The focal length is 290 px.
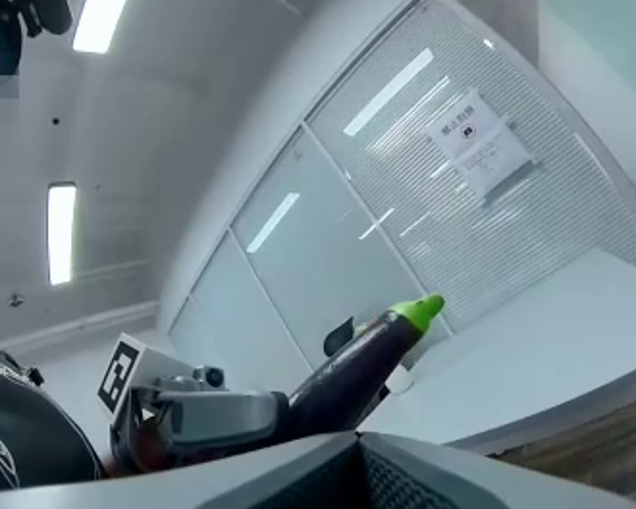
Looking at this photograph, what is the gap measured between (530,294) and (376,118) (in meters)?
1.289

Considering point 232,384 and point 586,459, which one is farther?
point 232,384

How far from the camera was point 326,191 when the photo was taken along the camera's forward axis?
1929 mm

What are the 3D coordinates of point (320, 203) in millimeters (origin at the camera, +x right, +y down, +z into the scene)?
(16, -342, 1965)

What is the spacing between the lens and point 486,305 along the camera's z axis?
1.346m

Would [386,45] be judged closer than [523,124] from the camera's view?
No

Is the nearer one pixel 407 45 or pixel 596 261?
pixel 596 261

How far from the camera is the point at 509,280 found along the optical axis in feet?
4.141

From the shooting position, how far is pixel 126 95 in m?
2.435

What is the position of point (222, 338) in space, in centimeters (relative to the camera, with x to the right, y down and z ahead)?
(-100.7, 84.6, 293.9)

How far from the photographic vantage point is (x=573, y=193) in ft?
3.429

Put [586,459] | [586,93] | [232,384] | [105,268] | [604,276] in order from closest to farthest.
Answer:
[604,276], [586,459], [586,93], [232,384], [105,268]

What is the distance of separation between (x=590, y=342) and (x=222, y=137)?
2826 mm

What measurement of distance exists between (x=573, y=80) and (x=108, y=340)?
6092 mm

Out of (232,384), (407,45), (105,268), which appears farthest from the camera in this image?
(105,268)

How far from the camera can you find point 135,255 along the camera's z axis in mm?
3906

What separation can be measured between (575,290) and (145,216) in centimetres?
422.4

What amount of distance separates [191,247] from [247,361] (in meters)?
1.319

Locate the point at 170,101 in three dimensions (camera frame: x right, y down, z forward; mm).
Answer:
(-1507, -1553, 2758)

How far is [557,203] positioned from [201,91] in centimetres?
308.0

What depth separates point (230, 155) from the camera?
8.235ft

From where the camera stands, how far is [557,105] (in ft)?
3.390

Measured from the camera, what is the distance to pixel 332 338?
1.769 m
